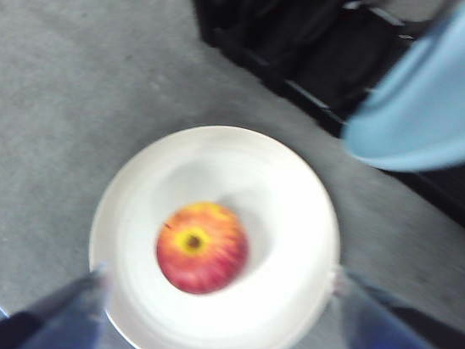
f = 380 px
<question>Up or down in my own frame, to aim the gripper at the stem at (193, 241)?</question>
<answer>down</answer>
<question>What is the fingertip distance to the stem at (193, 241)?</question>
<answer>about 13.5 centimeters</answer>
